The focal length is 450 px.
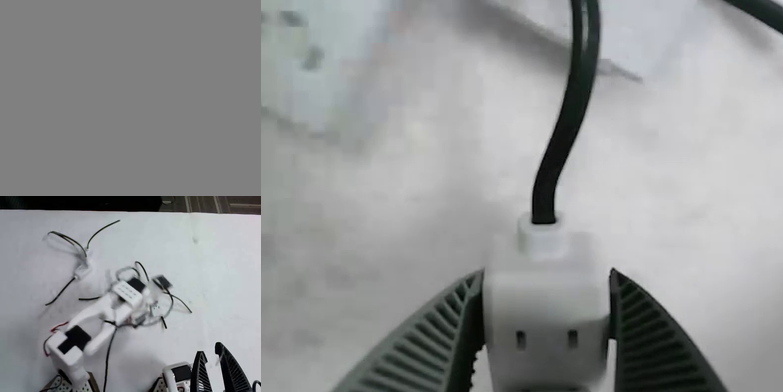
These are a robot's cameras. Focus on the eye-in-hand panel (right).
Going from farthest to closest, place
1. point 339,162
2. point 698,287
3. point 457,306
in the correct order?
point 698,287 > point 339,162 > point 457,306

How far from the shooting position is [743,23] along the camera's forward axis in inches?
4.33

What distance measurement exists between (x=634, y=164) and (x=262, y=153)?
10.6 centimetres

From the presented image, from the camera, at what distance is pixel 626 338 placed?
97mm

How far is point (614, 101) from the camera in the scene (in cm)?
12.1

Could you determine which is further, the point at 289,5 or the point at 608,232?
the point at 608,232

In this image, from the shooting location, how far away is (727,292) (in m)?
0.156

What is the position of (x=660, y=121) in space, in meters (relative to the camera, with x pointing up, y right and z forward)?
(0.020, 0.038, 0.124)

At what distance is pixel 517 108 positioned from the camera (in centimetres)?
12.2

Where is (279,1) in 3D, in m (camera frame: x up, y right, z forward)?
(0.038, -0.048, 0.089)

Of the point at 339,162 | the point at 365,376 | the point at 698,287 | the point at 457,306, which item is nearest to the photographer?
the point at 365,376

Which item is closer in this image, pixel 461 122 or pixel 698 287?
pixel 461 122

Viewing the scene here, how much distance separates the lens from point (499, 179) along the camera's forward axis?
0.438 ft

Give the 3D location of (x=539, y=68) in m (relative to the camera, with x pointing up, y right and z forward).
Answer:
(0.033, 0.005, 0.116)

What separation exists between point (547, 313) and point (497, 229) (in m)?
0.047

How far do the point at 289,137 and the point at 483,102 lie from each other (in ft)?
0.181

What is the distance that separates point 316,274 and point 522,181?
0.078 m

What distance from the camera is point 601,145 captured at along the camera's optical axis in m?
0.128

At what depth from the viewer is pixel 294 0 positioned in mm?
89

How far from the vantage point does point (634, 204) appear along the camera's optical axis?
13.8cm

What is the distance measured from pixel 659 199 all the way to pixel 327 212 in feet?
0.333

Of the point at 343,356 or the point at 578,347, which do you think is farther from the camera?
the point at 343,356

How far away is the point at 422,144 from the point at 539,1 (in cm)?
5.4
